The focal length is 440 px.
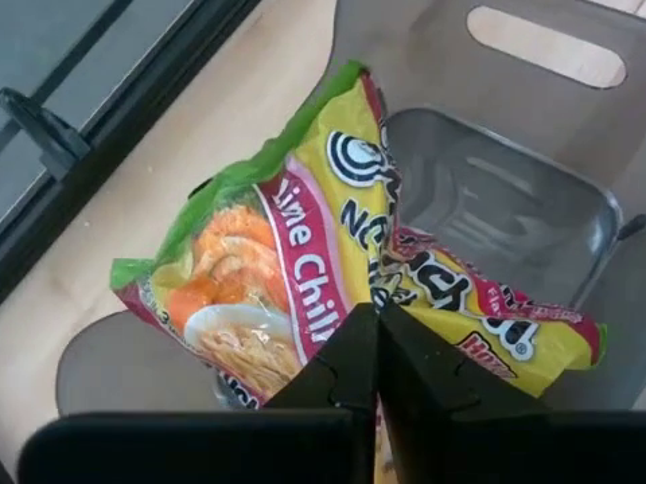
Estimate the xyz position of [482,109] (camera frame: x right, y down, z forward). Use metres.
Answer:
(0.079, -0.065, 0.211)

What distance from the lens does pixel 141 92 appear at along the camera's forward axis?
10.09 inches

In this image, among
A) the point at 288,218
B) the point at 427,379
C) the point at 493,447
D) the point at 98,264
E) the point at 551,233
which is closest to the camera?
the point at 493,447

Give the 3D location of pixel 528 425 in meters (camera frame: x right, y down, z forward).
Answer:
(0.018, 0.016, 0.038)

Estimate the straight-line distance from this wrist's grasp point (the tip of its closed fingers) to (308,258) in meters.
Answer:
0.026

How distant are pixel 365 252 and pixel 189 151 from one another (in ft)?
0.573

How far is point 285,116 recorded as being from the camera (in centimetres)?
24.2

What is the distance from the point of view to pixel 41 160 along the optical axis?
24.1cm

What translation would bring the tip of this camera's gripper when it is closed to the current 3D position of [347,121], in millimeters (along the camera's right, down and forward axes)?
(-7, -55, 17)

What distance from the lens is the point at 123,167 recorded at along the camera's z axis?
264mm

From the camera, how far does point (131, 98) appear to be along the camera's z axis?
0.841 ft

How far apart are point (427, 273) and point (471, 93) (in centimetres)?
13.5

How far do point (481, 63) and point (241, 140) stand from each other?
0.133 m

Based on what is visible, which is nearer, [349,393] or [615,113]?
[349,393]

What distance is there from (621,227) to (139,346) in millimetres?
235

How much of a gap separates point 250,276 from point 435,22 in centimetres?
18.7

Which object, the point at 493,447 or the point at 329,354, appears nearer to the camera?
the point at 493,447

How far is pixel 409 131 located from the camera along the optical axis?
0.220 metres

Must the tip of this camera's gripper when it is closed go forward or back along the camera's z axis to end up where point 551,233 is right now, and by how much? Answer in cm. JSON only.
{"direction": "forward", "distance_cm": 7.8}

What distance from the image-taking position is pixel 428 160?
0.697 feet

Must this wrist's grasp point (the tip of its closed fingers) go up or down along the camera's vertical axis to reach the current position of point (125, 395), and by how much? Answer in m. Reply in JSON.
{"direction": "down", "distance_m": 0.058}

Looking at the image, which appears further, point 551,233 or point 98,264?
point 98,264

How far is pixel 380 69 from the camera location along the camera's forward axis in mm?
234

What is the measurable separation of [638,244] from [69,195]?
285mm

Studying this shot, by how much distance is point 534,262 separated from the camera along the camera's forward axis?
18.5cm

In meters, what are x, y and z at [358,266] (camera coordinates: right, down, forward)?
(0.009, 0.006, 0.113)

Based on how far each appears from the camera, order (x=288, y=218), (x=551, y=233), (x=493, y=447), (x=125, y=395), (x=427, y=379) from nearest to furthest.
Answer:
(x=493, y=447), (x=427, y=379), (x=288, y=218), (x=551, y=233), (x=125, y=395)
